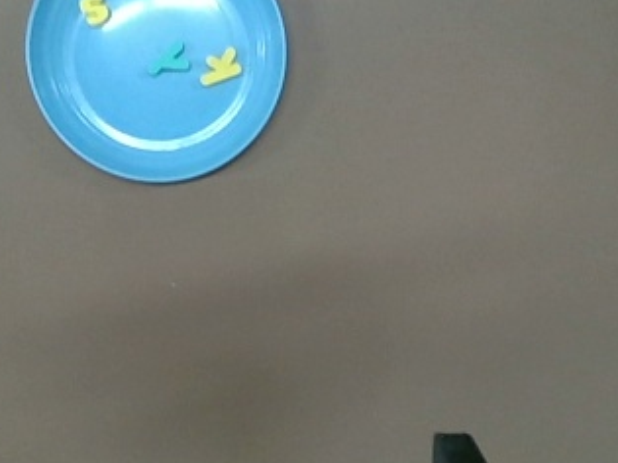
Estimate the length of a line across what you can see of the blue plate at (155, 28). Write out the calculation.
Actual size ≈ 19.6 cm
Opposite edges: (26, 51), (285, 51)
Apparent size = 285 - 26 = 259 px
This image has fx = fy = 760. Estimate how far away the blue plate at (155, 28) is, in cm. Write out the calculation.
Distance from the camera = focal length * actual size / apparent size = 760 * 19.6 / 259 = 57.5 cm
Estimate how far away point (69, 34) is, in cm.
58.5
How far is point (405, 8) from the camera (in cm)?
60.6
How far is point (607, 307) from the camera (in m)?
0.65
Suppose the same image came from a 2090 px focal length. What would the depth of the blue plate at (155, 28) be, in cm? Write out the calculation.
Distance from the camera = focal length * actual size / apparent size = 2090 * 19.6 / 259 = 158.2 cm
